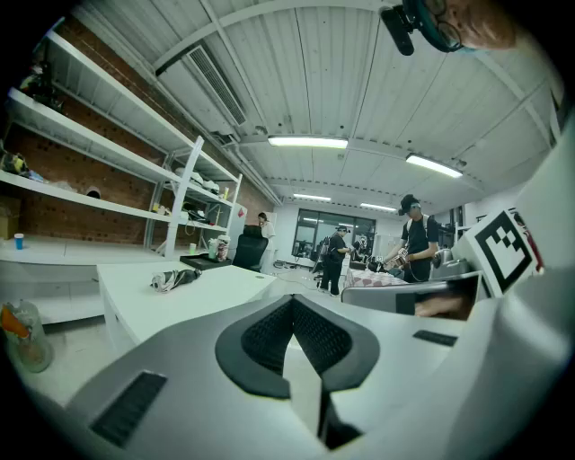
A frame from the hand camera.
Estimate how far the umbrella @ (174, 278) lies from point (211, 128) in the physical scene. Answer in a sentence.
The real-world distance between point (211, 128) and the umbrella @ (174, 278) is approximately 2.40 metres.

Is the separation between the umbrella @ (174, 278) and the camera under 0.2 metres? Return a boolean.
False

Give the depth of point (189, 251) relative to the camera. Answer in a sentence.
The estimated depth of point (189, 251) from the camera is 1.63 metres.

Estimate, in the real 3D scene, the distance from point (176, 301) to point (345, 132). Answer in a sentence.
As the crow flies, point (176, 301) to point (345, 132) is 2.70 metres.

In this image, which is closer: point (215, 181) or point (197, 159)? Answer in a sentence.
In this photo, of point (215, 181) and point (197, 159), the one closer to the camera is point (197, 159).

